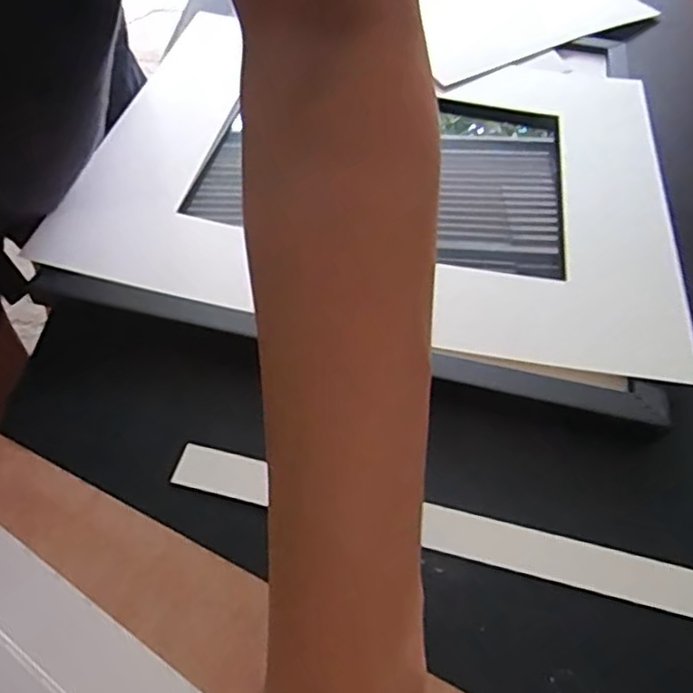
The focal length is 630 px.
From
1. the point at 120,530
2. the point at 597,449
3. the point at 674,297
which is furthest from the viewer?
the point at 674,297

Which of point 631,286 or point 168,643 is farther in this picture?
point 631,286

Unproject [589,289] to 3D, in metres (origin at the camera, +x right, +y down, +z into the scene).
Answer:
(0.170, -0.040, 0.444)

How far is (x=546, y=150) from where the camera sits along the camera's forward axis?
550 mm

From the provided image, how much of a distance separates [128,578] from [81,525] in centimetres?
4.1

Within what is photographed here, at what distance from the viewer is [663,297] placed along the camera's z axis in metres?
0.43

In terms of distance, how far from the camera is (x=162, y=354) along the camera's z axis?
15.64 inches

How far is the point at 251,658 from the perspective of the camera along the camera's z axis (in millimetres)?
292

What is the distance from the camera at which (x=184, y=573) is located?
0.32 meters

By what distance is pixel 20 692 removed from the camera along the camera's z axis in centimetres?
28.0

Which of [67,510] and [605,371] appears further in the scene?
[605,371]

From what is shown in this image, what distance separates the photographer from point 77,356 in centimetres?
39.4

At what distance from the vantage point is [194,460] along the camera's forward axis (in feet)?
1.18

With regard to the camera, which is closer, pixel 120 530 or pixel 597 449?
pixel 120 530

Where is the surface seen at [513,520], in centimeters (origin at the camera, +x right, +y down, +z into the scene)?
(9.2, 9.5, 34.7)

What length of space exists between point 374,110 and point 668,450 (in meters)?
0.27

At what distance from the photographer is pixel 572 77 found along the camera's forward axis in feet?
1.99

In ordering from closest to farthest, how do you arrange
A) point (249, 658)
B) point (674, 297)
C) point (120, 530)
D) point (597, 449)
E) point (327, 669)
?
point (327, 669) < point (249, 658) < point (120, 530) < point (597, 449) < point (674, 297)

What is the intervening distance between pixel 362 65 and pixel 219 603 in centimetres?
24.7

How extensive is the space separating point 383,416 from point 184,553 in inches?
6.50

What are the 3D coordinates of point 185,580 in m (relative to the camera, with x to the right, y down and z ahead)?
(-0.079, 0.115, 0.313)

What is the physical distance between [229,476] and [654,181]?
410 mm

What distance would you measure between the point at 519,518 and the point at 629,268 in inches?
8.29
